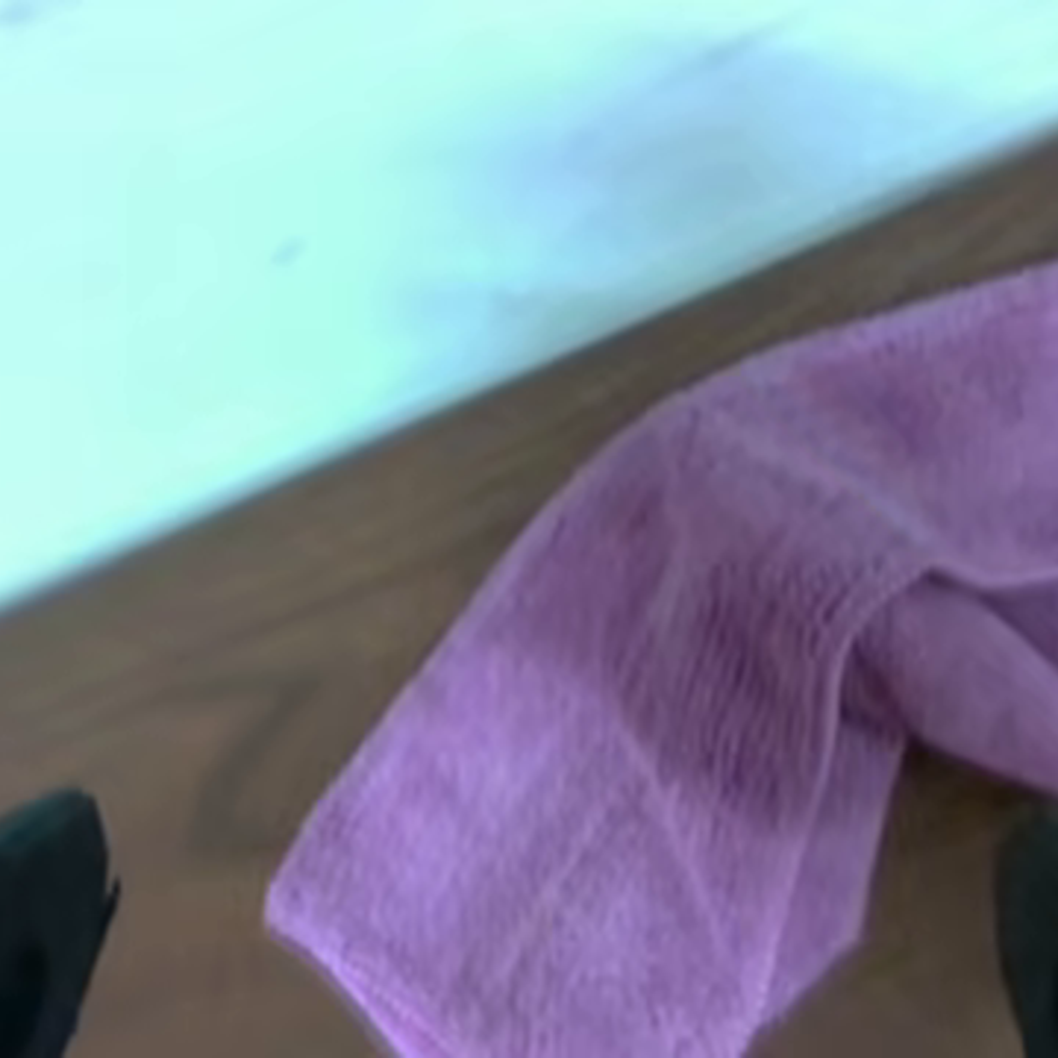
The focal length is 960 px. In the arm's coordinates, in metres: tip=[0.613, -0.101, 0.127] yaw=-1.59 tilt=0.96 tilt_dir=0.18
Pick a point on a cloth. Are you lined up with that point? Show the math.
Cloth: pixel (980, 533)
Where the gripper would land if lowered straight down: (697, 961)
Offset right in the picture ≈ 0.067 m
Offset up in the picture ≈ 0.082 m
Picture right, in the arm's axes = (cos(yaw), sin(yaw)) = (cos(-1.59), sin(-1.59)) = (-0.019, -1.000)
Picture up, in the arm's axes = (-sin(yaw), cos(yaw)) = (1.000, -0.019)
Move = offset right * picture right + offset up * picture up = 0.067 * (-0.019, -1.000) + 0.082 * (1.000, -0.019) = (0.081, -0.069) m
Target = tip + move = (0.613, -0.101) + (0.081, -0.069) = (0.694, -0.170) m
Length of the move = sqrt(0.081^2 + (-0.069)^2) = 0.106 m
Lined up (within 0.02 m)? 0.106 >= 0.02, so no
